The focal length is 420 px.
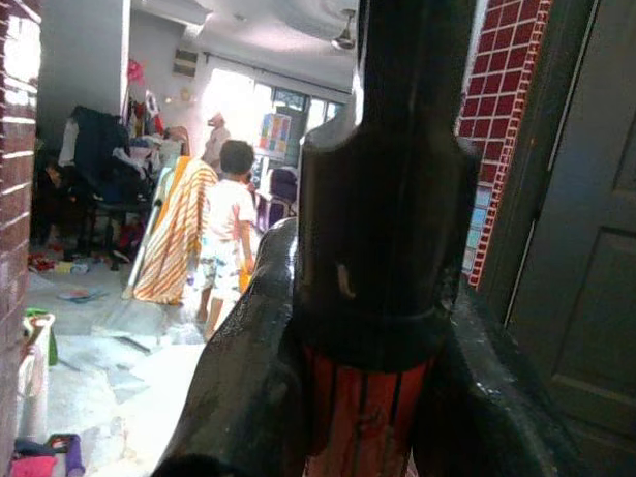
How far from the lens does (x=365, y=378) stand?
0.207ft

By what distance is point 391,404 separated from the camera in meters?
0.062

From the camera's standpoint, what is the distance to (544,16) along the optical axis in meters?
0.818

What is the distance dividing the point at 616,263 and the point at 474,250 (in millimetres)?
281

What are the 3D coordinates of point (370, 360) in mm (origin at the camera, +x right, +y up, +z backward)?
(8, -18, -62)

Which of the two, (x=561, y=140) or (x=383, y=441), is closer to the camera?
(x=383, y=441)

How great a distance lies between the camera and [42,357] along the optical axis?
3.744ft

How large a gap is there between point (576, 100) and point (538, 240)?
0.955ft

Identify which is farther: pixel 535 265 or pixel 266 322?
pixel 535 265

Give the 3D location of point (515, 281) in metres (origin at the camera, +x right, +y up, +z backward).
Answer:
(0.439, -0.096, -0.933)

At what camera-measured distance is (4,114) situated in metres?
0.560

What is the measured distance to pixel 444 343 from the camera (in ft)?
0.199

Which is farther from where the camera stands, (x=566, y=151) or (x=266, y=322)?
(x=566, y=151)

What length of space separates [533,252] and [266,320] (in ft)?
3.161

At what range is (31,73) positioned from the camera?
2.251ft

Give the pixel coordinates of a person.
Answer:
(229,233)

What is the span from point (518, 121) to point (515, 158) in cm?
7.5

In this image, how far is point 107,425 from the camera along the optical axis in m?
1.358
